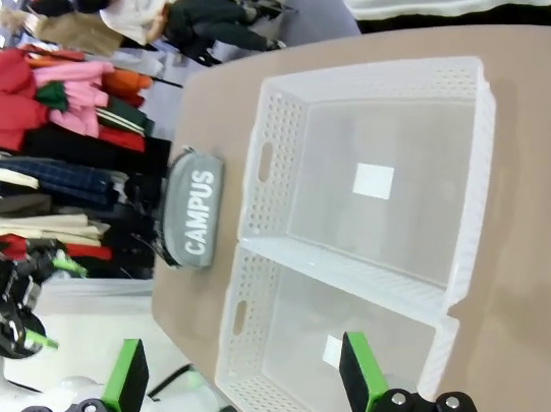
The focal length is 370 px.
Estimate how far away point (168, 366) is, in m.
2.002
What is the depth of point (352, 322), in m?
0.407
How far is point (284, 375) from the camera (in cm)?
49.4
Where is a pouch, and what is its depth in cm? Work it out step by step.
Location: (191, 211)
Edges: (182, 266), (195, 150)
Size in the image = sqrt((195 - 182)^2 + (266 - 150)^2) = 117 px
Real size ≈ 20.4 cm
Distance = focal length * real size / size in the image = 370 * 20.4 / 117 = 64.5 cm
